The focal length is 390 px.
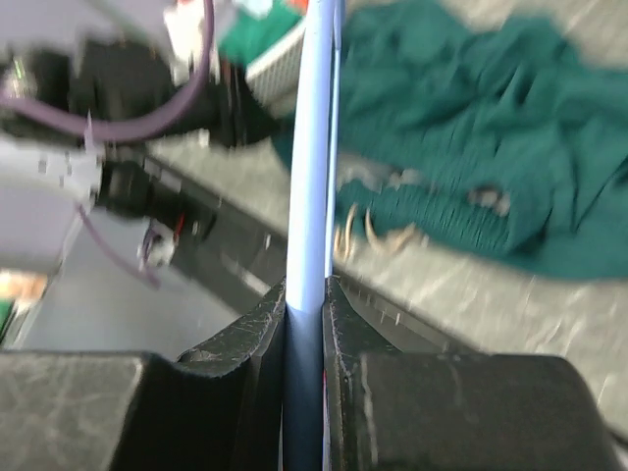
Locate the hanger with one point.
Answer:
(314, 147)

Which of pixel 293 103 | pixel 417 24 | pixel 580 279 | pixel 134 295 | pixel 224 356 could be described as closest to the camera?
pixel 224 356

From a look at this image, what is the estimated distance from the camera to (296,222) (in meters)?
0.113

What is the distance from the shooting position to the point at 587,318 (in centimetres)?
34.9

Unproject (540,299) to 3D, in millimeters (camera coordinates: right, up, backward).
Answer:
(212, -64, -371)

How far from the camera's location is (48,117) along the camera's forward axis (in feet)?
1.000

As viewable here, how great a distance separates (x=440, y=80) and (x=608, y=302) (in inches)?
10.44

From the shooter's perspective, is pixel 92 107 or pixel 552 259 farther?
pixel 552 259

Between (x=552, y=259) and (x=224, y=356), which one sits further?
(x=552, y=259)

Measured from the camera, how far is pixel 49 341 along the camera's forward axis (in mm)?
776

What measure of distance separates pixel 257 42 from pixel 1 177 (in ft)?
1.205

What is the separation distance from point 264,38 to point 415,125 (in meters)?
0.260

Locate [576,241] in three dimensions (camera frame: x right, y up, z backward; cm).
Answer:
(22.6, -0.7, -33.8)

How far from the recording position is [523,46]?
0.363 m

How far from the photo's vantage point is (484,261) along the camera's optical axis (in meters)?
0.403

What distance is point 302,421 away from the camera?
0.097 meters

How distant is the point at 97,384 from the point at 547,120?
39.7cm

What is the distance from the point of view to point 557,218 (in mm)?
329
